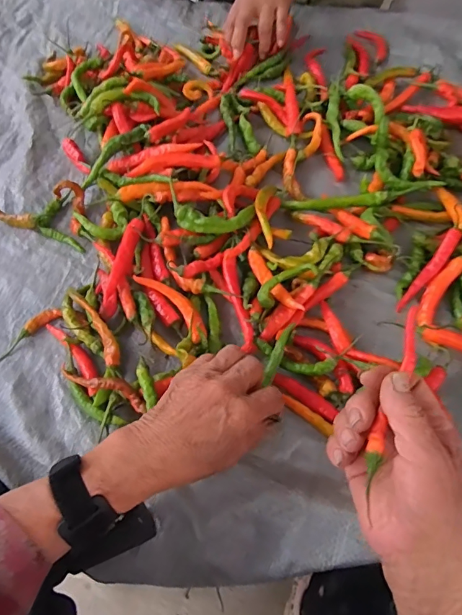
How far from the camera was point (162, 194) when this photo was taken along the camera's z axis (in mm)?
488

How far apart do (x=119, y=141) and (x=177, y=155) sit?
0.07 meters

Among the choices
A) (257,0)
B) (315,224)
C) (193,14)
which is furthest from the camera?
(193,14)

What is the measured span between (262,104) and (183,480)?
0.51 meters

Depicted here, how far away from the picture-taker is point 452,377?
0.43 m

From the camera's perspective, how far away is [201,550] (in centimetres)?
33.7

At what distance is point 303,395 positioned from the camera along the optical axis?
1.297 ft

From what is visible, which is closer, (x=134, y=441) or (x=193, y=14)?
(x=134, y=441)

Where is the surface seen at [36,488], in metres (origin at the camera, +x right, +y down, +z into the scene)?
(-0.137, 0.128, 0.280)

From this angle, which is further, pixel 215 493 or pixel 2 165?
pixel 2 165

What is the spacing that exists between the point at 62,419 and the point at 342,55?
686mm

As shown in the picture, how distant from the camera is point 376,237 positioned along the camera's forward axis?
44.8 cm

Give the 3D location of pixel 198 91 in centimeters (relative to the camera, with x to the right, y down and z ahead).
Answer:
(-5.0, -30.1, 61.7)

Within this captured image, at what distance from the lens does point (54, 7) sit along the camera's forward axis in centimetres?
75.9

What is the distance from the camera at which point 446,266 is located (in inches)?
18.29

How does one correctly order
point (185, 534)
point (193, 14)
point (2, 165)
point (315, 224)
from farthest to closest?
point (193, 14)
point (2, 165)
point (315, 224)
point (185, 534)

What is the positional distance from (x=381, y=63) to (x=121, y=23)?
426 mm

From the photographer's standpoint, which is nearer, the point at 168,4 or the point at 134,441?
the point at 134,441

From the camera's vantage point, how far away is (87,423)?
1.222ft

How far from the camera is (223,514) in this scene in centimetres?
34.4

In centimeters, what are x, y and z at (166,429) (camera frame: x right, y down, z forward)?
(-4.8, 9.0, 30.3)

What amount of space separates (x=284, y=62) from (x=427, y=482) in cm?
62.3

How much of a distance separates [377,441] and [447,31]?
731mm
